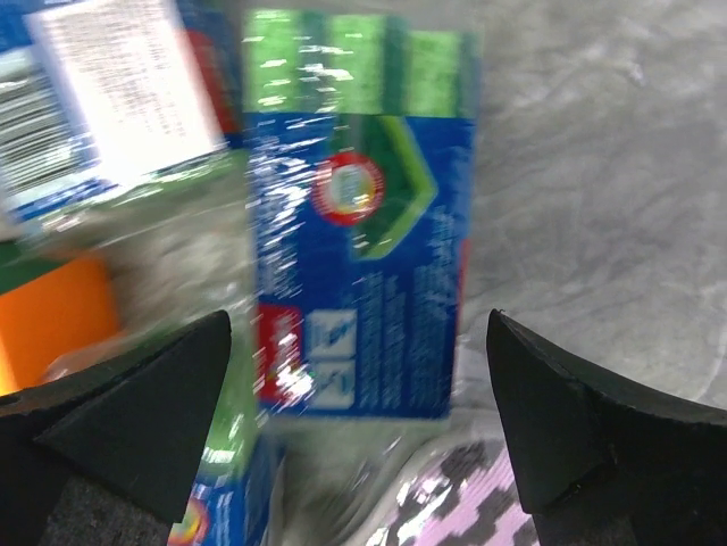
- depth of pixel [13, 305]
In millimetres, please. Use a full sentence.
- Relative to the camera, pixel [13, 305] sits at a depth of 149 mm.
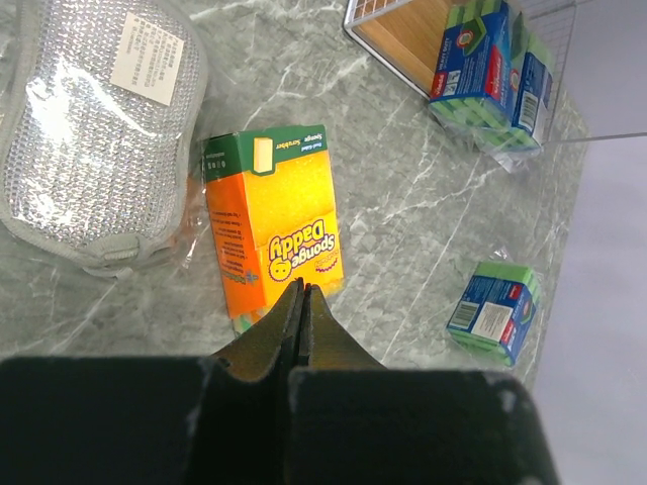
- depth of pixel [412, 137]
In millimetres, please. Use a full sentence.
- Relative to the camera, pixel [412, 137] sits at a depth of 448 mm.
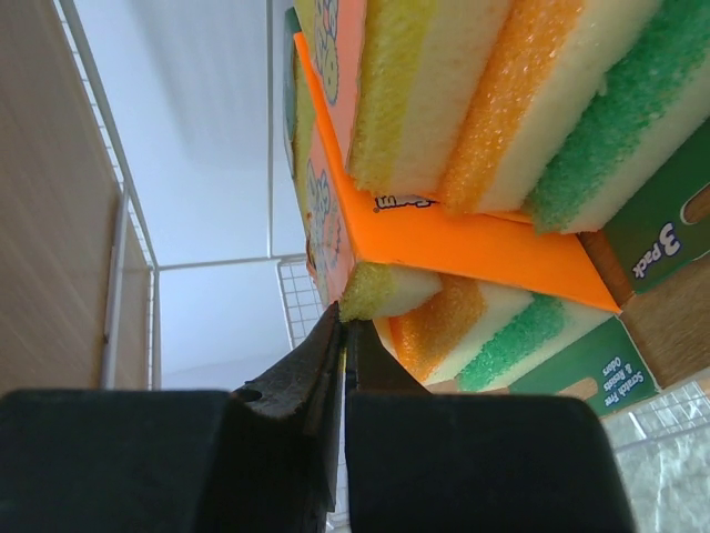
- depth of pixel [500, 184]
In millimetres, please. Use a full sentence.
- Relative to the camera, pixel [500, 184] sits at a depth of 105 mm.
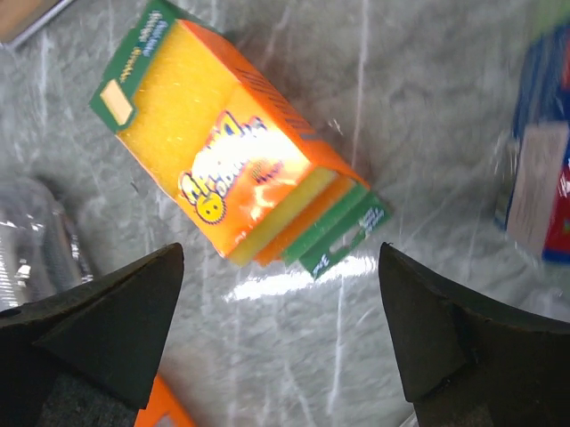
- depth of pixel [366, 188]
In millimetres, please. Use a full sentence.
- Relative to the camera, pixel [366, 188] sits at a depth of 206 mm.
